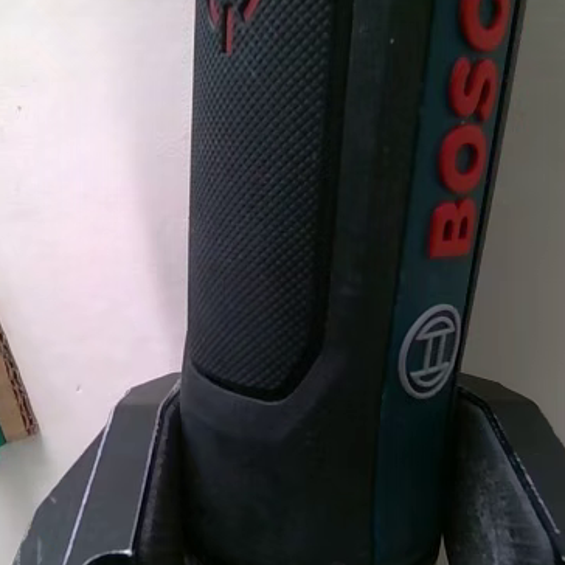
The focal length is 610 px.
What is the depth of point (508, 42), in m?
0.064
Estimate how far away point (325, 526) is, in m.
0.072
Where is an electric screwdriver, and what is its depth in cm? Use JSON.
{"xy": [350, 100], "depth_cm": 5.8}
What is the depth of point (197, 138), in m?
0.070
